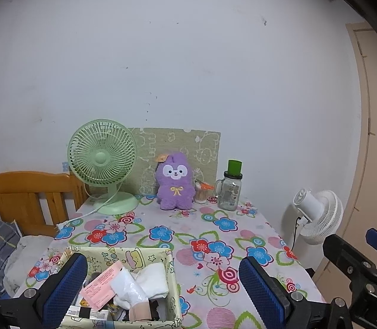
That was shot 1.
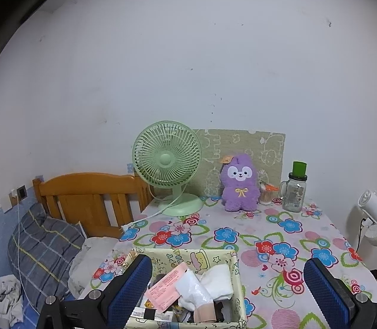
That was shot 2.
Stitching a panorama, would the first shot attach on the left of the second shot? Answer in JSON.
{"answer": "no"}

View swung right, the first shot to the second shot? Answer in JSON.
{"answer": "no"}

